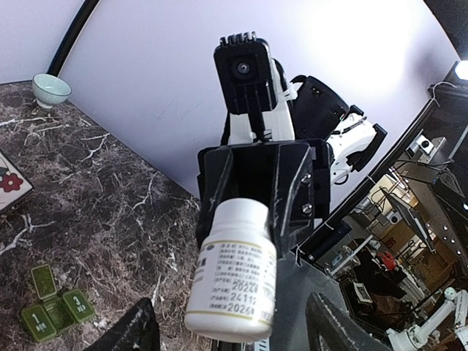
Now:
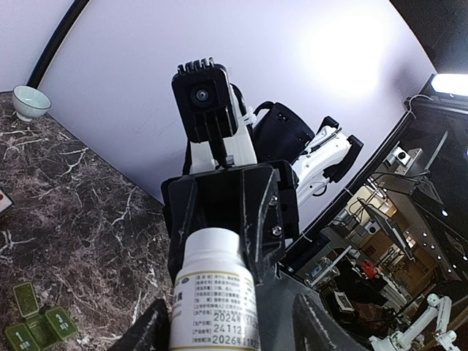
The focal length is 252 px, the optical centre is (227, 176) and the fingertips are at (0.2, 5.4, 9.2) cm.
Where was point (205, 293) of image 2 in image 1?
[227, 262]
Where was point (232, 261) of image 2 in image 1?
[258, 233]
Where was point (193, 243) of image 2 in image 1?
[222, 211]
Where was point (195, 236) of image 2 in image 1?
[225, 205]
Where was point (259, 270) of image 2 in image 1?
[284, 244]
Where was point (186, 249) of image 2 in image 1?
[215, 217]
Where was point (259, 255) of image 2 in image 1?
[285, 230]
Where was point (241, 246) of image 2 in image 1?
[269, 219]
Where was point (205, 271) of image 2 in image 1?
[230, 240]
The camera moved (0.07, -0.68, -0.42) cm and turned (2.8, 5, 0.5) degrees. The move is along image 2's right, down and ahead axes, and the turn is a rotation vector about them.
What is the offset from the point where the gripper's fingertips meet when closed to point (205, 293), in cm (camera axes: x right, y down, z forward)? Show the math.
Same point in image 1: (227, 262)
Lens distortion: too large to triangulate
Estimated depth: about 8.2 cm
Right of the camera: about -0.8 cm
Down from the camera: about 4.1 cm
Offset = (right, down, depth) - fingertips = (-0.8, 4.1, 8.2) - (0.2, 5.4, 9.2) = (-1.0, -1.3, -1.0) cm
If I closed now, would that point be between the fingertips? maybe
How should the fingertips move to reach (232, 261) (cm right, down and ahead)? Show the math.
Same point in image 1: (258, 233)
Lens distortion: too large to triangulate
Estimated depth: about 9.6 cm
Right of the camera: about 0.2 cm
Down from the camera: about 3.4 cm
Offset = (right, down, depth) - fingertips = (0.2, 3.4, 9.6) - (0.2, 5.4, 9.2) = (0.0, -2.0, 0.4) cm
If I closed now, would that point be between the fingertips? maybe
